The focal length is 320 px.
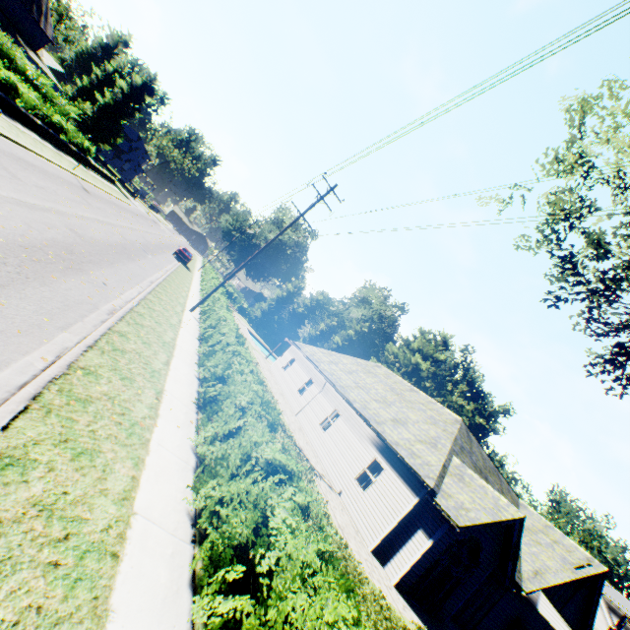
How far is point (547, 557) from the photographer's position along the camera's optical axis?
18.4 metres

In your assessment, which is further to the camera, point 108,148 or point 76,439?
point 108,148

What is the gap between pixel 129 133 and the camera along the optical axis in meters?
75.1

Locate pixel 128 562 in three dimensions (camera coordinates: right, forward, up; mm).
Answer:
(-2217, 3744, -2943)

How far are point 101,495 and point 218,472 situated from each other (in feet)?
6.55

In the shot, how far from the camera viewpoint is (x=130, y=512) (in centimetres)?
430

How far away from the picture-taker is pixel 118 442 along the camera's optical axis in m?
5.15

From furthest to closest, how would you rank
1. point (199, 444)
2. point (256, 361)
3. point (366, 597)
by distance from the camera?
point (256, 361) > point (366, 597) > point (199, 444)

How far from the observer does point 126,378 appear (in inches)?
271

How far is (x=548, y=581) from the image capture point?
661 inches

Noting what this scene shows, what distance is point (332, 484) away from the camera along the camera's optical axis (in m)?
15.6

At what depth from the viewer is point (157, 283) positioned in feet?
56.4

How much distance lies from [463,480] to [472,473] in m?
1.00

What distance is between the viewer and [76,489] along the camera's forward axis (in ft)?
12.8

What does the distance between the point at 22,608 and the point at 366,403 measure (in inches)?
709

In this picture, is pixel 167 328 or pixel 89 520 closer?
pixel 89 520

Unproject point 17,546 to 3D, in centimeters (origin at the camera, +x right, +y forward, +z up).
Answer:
(-279, 295, -217)

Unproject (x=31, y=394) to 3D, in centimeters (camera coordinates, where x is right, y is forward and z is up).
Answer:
(-399, 444, -112)

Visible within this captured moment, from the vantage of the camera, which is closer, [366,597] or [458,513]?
[366,597]

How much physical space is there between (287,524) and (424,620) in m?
12.2

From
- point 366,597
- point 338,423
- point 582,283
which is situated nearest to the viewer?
point 366,597

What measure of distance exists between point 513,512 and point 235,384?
12.3m

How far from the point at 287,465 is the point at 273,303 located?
49.1m
